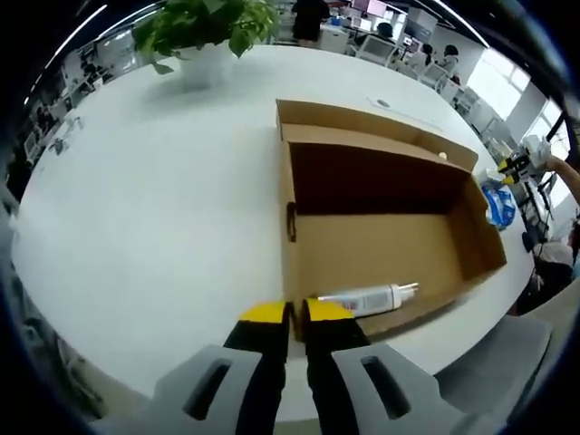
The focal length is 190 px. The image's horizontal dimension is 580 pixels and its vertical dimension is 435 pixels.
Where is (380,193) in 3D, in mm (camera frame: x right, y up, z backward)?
(106, 29, -229)

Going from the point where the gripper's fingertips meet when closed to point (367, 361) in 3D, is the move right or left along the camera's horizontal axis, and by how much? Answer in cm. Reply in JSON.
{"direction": "right", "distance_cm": 2.9}

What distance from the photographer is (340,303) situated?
0.156 m

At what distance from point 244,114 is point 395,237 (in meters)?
0.328

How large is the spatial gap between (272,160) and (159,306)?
0.786 ft

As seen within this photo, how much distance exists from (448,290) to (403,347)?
11.0 centimetres

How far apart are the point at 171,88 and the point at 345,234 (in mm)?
588

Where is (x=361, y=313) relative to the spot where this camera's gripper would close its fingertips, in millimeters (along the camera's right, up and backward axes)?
(61, -39, -29)

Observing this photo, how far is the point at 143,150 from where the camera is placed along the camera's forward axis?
24.8 centimetres

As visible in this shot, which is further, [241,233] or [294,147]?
[241,233]

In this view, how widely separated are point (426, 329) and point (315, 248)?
0.188m

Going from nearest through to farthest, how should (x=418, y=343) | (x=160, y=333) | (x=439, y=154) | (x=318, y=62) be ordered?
(x=160, y=333), (x=418, y=343), (x=439, y=154), (x=318, y=62)

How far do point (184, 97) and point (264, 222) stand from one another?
1.308ft

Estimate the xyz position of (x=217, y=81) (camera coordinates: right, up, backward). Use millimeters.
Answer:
(-204, 342, -366)

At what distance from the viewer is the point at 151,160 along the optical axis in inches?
9.43

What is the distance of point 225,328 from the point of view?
157 millimetres

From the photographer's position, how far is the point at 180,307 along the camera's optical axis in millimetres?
157

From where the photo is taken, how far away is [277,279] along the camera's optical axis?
18.9cm

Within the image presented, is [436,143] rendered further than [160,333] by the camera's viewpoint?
Yes

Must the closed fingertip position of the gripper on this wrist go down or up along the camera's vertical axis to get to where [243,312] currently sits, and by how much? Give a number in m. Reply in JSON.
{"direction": "down", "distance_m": 0.045}

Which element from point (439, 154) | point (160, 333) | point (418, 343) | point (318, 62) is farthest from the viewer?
point (318, 62)

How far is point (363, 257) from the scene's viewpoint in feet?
0.688

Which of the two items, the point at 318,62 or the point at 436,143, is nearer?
the point at 436,143

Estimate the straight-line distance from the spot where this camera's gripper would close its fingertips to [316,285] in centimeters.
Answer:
7.0

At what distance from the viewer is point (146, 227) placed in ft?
0.622

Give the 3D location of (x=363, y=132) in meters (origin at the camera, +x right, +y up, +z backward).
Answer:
(0.121, 0.151, -0.310)

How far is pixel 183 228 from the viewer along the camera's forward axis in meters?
0.198
